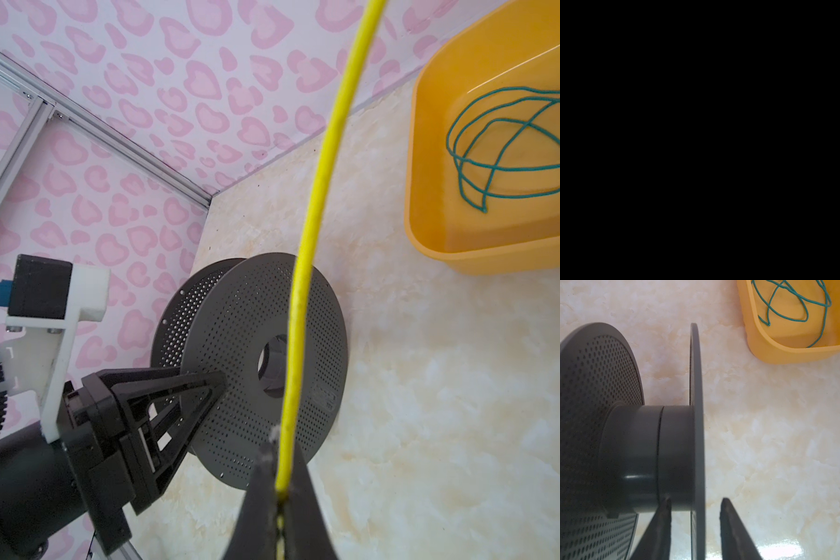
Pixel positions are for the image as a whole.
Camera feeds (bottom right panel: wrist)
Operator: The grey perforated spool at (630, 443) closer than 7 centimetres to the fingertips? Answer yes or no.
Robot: yes
